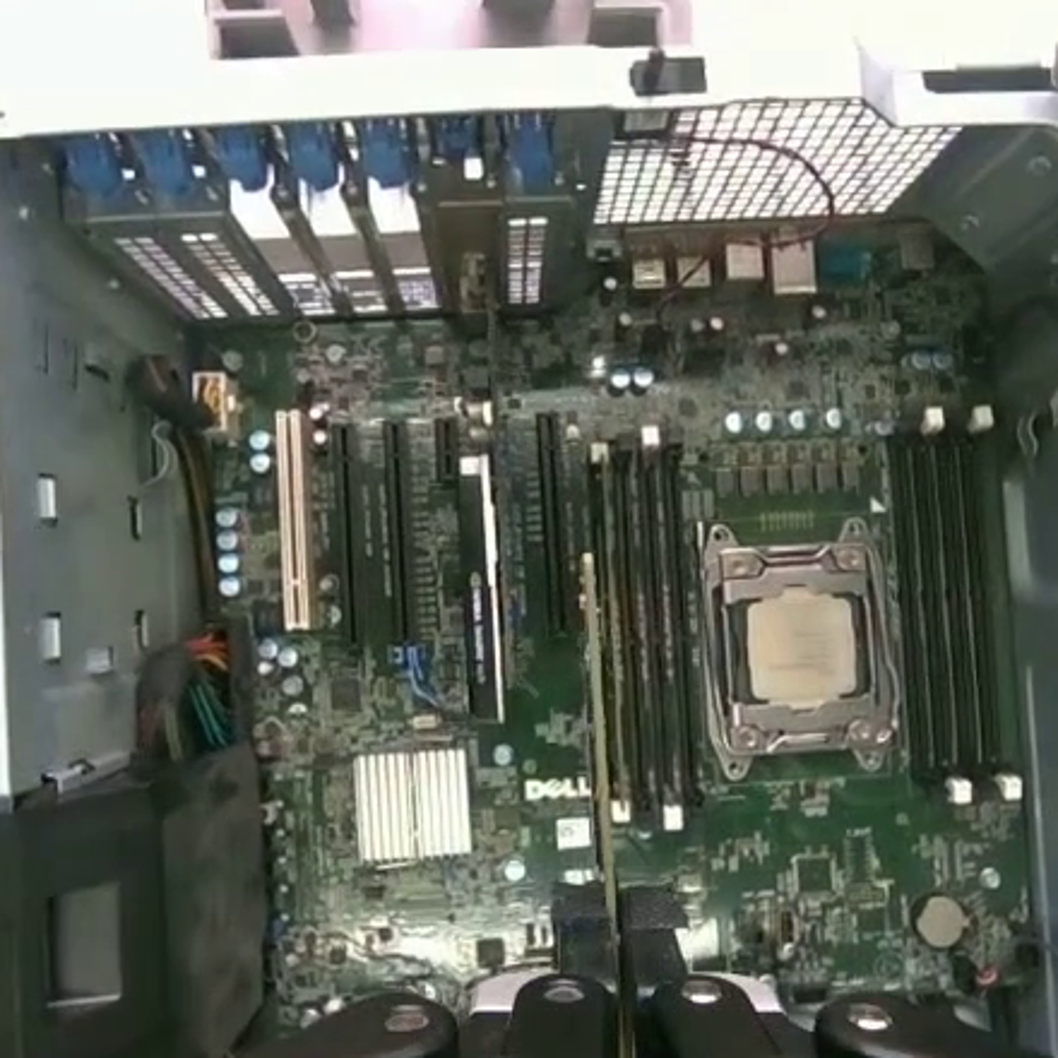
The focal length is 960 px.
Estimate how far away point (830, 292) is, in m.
0.394
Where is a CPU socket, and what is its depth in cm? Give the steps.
Position in the image: (801, 652)
Edge pixels: (795, 546), (803, 750)
Size in the image = √((803 − 795)² + (750 − 546)²) = 204 px
Real size ≈ 8.2 cm
Distance from the camera = focal length × real size / size in the image = 960 × 8.2 / 204 = 38.6 cm
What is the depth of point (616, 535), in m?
0.385
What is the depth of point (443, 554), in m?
0.382
